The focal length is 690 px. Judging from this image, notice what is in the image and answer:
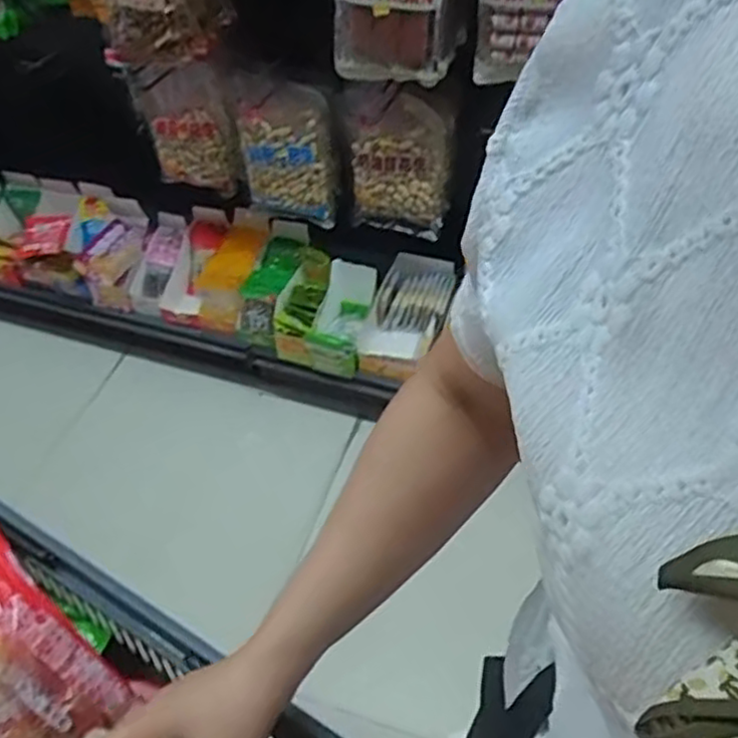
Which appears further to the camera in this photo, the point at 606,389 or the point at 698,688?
the point at 606,389

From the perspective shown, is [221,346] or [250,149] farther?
[221,346]

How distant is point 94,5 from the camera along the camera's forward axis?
3.992 ft

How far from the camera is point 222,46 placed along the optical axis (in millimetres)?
1139

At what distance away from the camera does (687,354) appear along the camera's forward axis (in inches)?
7.06

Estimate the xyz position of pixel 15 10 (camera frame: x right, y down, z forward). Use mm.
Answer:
(-596, -605, 1146)

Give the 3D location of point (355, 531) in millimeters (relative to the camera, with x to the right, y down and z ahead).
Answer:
(-7, 91, 391)

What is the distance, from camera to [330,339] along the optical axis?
52.46 inches

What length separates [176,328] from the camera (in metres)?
1.459

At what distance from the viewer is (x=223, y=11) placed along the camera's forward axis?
1.072 metres

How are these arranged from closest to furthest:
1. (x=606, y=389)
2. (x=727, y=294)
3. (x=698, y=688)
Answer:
(x=698, y=688) < (x=727, y=294) < (x=606, y=389)

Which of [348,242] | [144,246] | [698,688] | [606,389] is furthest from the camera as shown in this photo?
[144,246]

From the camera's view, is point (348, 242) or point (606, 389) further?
point (348, 242)

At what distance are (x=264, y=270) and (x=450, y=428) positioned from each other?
1.095 metres

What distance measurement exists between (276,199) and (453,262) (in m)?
0.402

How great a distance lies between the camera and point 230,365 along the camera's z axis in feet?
4.802

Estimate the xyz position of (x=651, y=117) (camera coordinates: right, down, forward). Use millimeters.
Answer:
(80, -71, 195)

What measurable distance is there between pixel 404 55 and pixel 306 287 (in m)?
0.513

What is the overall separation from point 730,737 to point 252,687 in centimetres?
29.9

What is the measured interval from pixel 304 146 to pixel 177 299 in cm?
51.4

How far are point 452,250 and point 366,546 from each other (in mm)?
1141

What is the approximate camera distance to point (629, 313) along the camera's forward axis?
0.629ft

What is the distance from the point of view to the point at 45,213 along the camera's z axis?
156.8 centimetres
